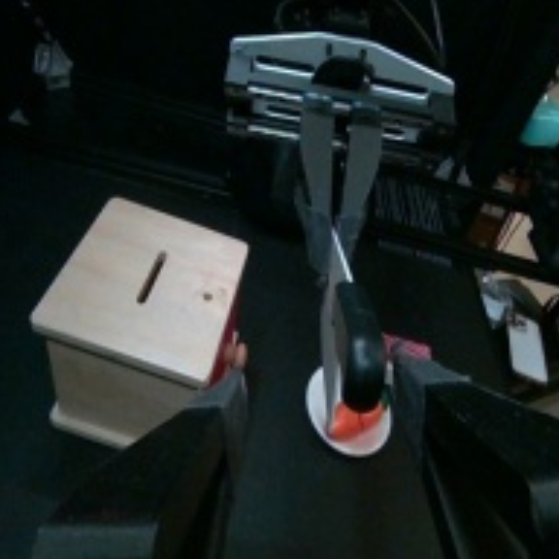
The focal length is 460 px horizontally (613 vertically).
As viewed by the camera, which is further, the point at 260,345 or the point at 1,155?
the point at 1,155

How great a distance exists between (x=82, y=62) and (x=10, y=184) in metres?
0.26

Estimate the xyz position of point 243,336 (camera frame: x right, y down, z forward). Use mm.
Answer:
(-43, 51, 550)

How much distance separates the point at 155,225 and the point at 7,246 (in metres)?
0.23

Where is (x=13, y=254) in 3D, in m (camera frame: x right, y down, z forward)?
(-0.311, -0.021, 0.557)

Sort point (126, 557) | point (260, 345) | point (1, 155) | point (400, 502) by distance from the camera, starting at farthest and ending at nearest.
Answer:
point (1, 155) → point (260, 345) → point (400, 502) → point (126, 557)

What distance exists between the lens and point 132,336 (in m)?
0.38

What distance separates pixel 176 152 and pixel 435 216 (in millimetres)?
445

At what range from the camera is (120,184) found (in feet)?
2.21

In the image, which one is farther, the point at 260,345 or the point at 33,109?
the point at 33,109

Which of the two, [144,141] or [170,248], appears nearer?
[170,248]

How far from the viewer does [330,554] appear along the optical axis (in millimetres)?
413

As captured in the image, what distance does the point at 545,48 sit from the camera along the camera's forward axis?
74.1 cm

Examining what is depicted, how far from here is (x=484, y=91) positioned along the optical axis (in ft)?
2.58

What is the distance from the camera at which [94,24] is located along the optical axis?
774 millimetres

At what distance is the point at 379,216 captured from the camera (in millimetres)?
757

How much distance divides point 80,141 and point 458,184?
648 millimetres

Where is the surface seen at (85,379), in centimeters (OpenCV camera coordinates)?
(-16.6, 6.5, 40.2)

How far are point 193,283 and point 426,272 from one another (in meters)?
0.41

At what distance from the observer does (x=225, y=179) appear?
707 millimetres

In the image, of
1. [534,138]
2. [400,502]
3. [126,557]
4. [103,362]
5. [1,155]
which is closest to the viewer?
[126,557]

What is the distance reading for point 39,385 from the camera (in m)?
0.46

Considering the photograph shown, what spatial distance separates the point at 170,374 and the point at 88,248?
12.5 cm
